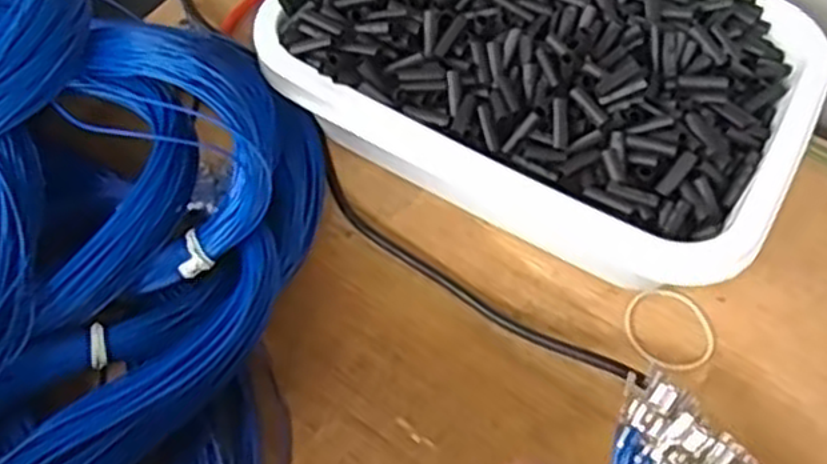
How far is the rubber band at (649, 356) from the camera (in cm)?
48.6
